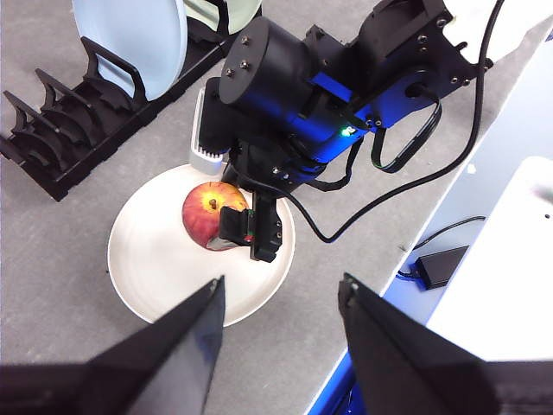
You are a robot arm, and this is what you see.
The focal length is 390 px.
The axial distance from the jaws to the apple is 201 mm.
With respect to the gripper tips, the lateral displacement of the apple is 69 mm left.
